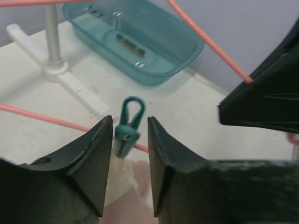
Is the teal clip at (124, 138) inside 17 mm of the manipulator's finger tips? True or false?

false

